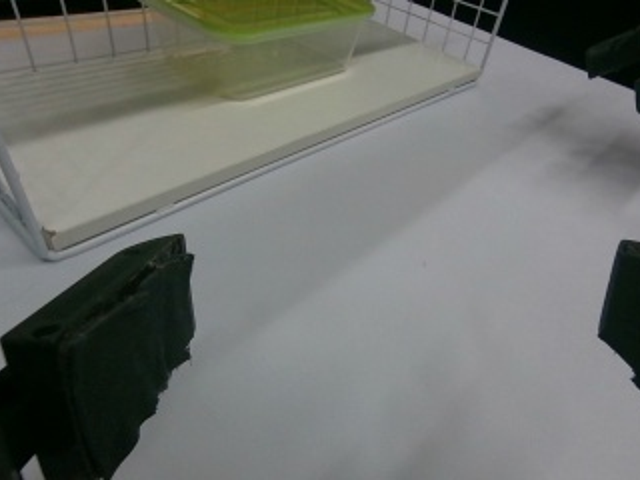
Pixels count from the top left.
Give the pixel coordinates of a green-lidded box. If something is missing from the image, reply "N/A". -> [263, 41]
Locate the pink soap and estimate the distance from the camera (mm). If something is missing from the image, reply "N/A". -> N/A
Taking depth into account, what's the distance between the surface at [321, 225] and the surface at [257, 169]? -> It's about 56 mm.
